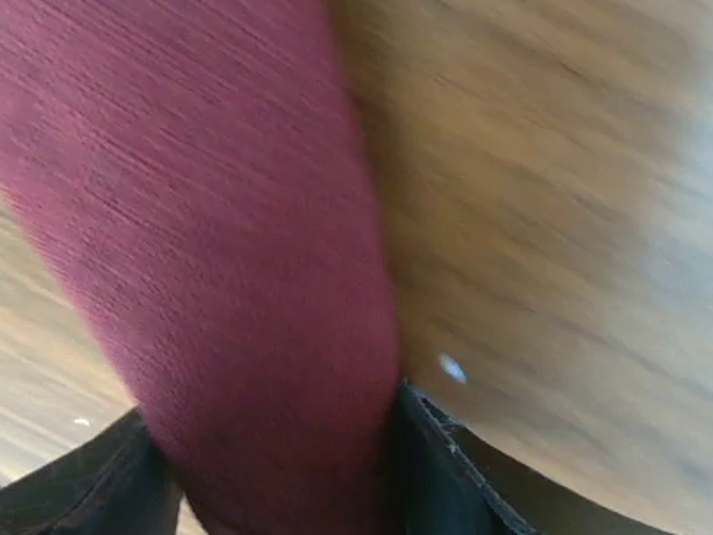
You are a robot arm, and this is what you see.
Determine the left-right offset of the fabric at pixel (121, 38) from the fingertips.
0.8 inches left

